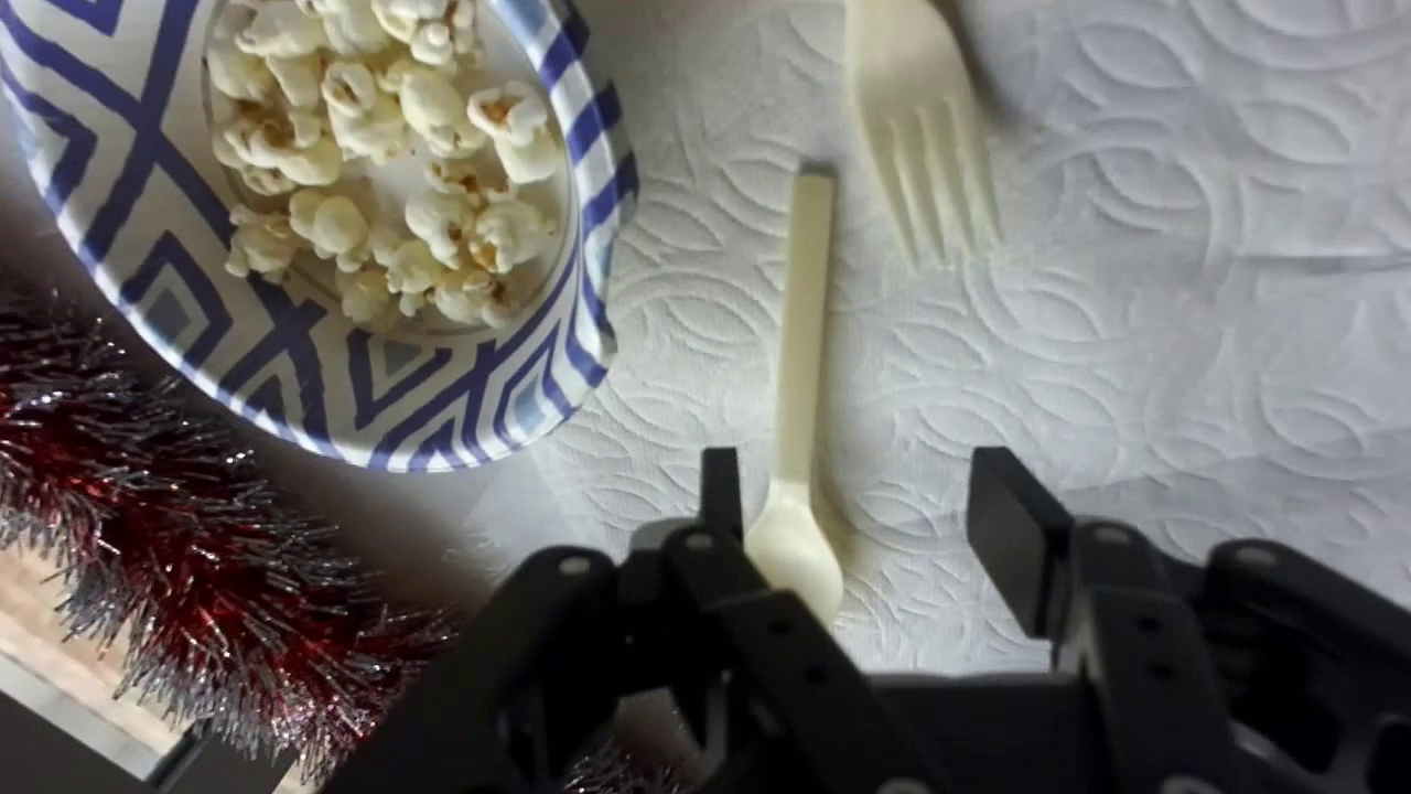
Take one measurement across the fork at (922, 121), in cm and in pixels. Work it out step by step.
Actual size ≈ 2.4 cm
Edge pixels: (864, 141), (976, 104)
Size in the image = √((976 − 864)² + (141 − 104)²) = 118 px
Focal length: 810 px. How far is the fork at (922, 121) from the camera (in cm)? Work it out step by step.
Distance = focal length × actual size / size in the image = 810 × 2.4 / 118 = 16.5 cm
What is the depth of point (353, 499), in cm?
27.7
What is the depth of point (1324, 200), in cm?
16.9
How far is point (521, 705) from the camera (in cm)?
9.1
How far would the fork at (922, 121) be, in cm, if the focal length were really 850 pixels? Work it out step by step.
Distance = focal length × actual size / size in the image = 850 × 2.4 / 118 = 17.3 cm
